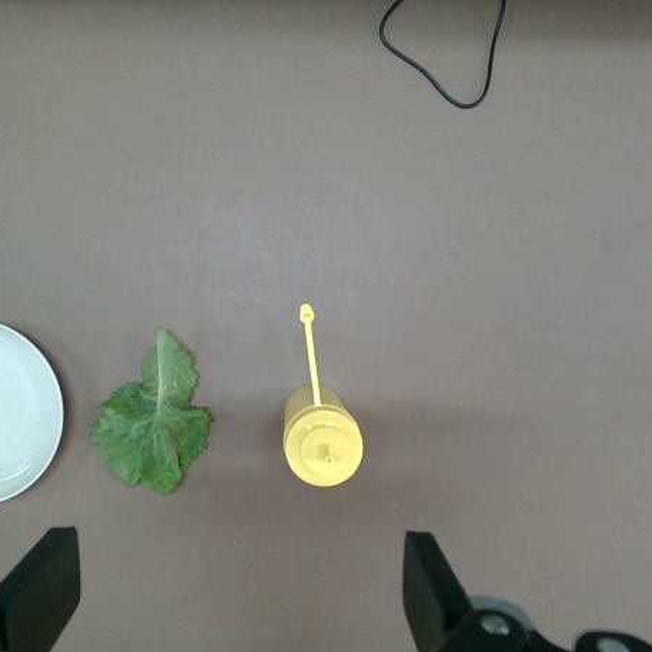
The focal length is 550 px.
- Figure out the distance from the fingertips to the yellow bottle near (323,438). Give it in millimetres. Just the number.
= 261
